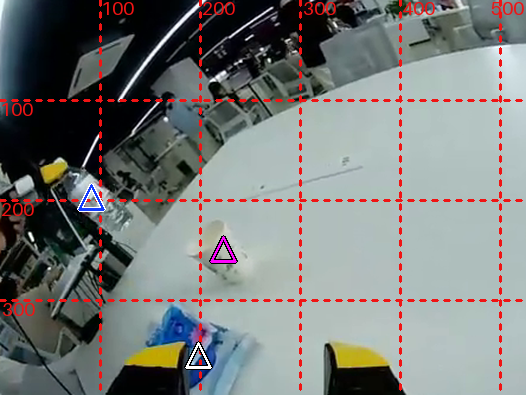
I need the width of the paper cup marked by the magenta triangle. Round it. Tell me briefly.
Maybe 2 inches.
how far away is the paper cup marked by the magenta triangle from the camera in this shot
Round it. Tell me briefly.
About 13 inches from the camera.
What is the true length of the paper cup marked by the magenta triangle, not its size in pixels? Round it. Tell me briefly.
I'd put the paper cup marked by the magenta triangle at 4 inches.
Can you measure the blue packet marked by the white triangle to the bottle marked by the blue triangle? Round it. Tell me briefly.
About 12 inches.
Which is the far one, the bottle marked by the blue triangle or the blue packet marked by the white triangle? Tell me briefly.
That's the bottle.
